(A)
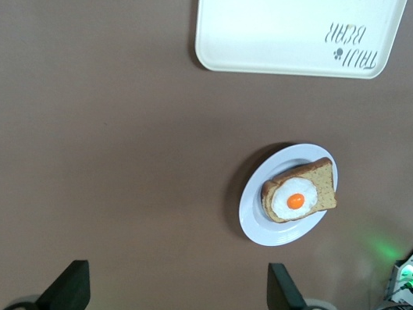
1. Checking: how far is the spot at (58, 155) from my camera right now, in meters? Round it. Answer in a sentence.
Its depth is about 0.42 m.
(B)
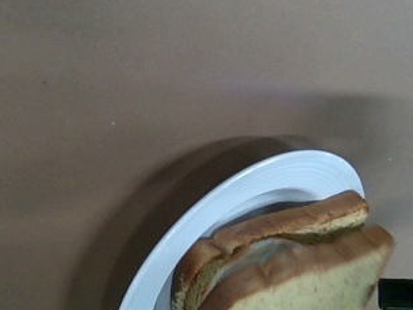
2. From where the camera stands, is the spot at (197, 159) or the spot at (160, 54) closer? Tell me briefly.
The spot at (160, 54), I think.
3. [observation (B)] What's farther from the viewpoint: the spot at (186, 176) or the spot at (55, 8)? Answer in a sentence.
I think the spot at (186, 176).
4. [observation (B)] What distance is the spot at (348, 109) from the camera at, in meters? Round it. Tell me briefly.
About 0.39 m from the camera.
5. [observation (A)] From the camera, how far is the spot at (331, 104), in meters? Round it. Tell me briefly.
Estimated at 0.57 m.
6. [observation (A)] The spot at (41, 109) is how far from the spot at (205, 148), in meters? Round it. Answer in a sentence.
I get 0.25 m.
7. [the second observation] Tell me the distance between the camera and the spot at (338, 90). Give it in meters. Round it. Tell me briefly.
0.37 m, roughly.
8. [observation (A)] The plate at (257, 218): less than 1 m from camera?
Yes.
